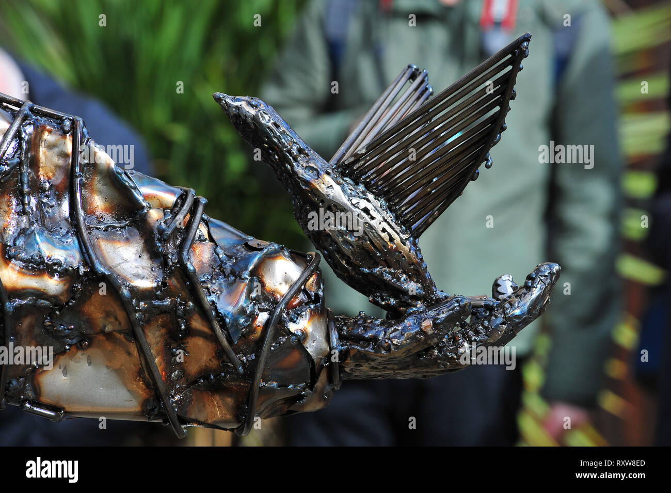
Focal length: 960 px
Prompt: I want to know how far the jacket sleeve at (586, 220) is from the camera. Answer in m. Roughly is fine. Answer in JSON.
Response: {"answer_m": 1.5}

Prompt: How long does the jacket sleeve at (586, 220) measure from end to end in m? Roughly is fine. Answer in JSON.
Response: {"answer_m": 0.6}

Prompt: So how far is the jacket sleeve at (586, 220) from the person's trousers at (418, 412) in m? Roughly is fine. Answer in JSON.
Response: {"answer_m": 0.4}

